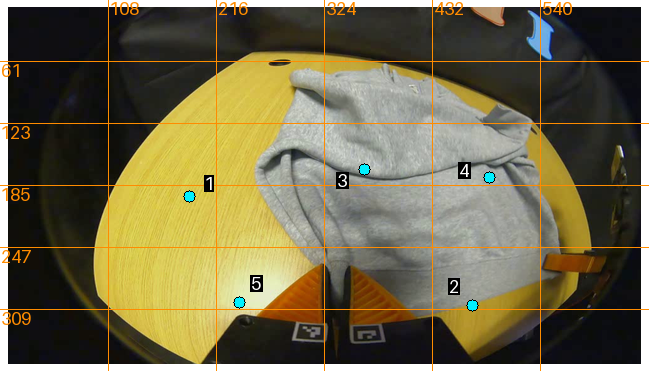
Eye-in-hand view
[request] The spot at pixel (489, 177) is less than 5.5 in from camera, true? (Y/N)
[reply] N.
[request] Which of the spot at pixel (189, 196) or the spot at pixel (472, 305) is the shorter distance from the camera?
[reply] spot at pixel (472, 305)
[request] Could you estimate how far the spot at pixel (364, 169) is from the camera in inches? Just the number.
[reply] 8
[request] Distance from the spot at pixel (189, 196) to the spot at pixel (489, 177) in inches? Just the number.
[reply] 15
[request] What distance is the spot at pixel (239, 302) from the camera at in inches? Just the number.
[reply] 5
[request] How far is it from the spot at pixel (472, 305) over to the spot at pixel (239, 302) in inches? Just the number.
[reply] 8
